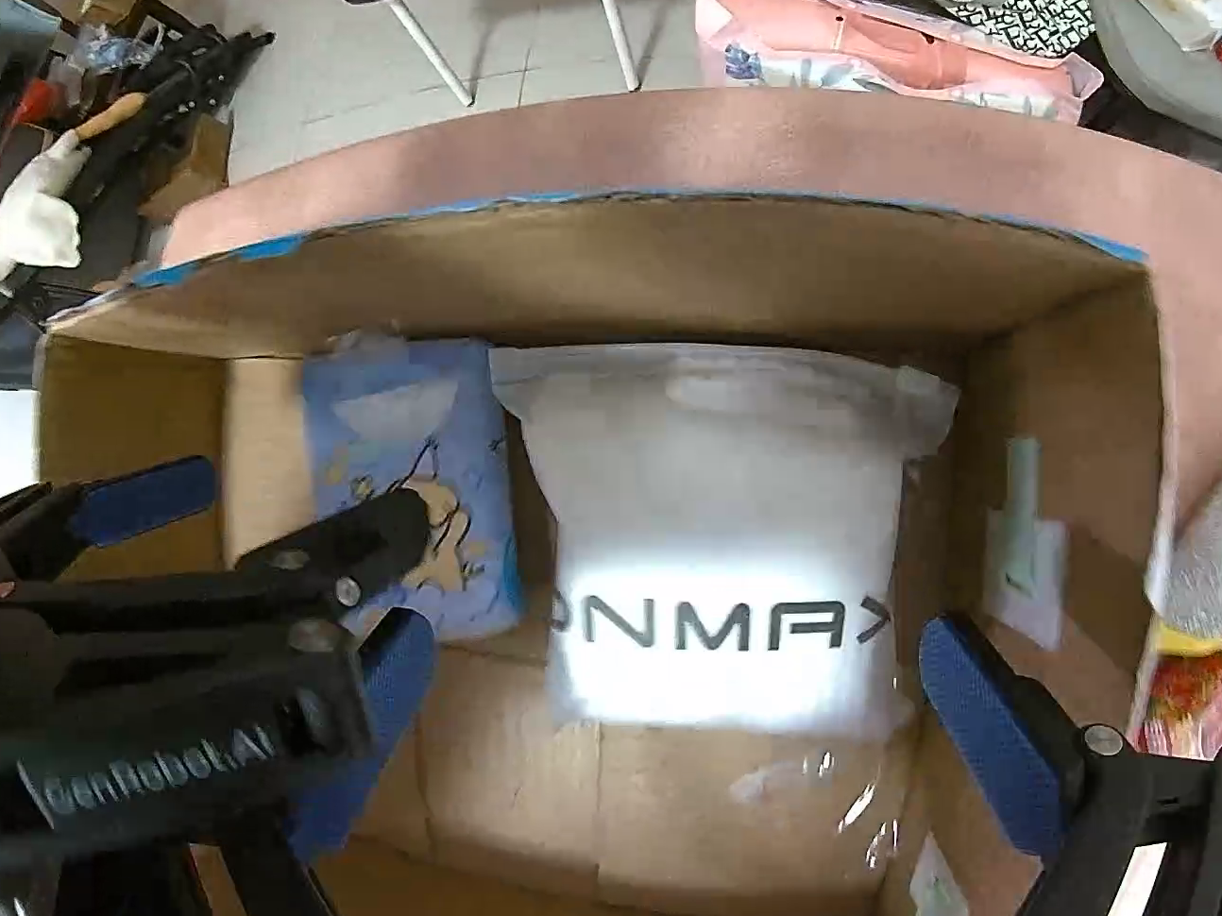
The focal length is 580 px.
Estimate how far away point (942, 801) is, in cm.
14.9
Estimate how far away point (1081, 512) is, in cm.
10.2
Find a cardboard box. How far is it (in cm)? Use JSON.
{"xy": [526, 864], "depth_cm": 20.2}
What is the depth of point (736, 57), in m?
0.565
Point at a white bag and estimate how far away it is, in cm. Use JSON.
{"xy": [720, 489], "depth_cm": 13.3}
